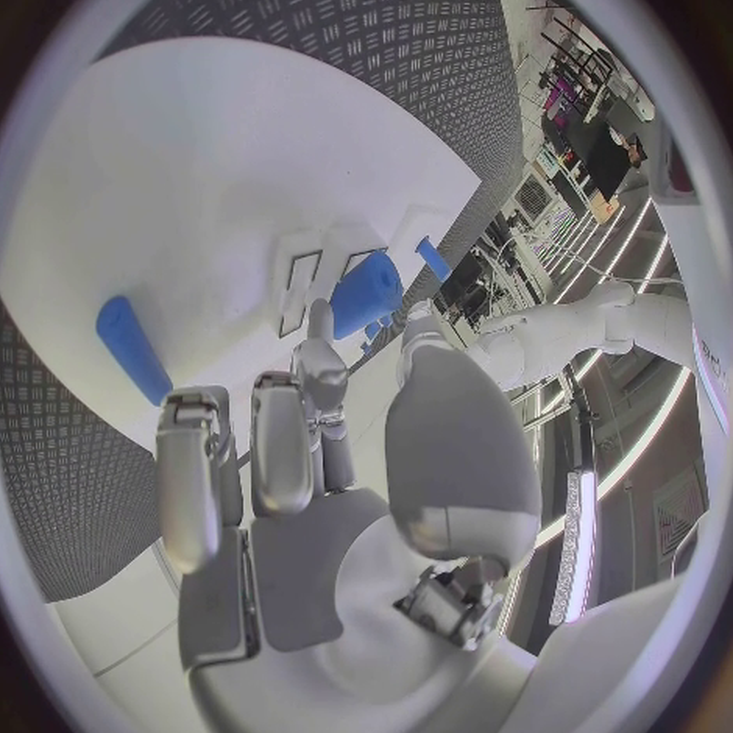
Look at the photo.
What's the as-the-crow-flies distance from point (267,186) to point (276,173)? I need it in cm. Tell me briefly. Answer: 0.5 cm or so.
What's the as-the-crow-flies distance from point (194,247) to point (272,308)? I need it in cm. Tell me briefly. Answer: 6.3 cm or so.
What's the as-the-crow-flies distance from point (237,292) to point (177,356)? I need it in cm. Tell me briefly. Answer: 4.3 cm or so.
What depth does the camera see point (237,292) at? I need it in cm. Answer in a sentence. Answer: I'd say 9.1 cm.
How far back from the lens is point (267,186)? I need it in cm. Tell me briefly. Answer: Roughly 6.6 cm.
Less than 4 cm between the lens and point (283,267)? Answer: No
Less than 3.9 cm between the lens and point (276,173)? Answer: No
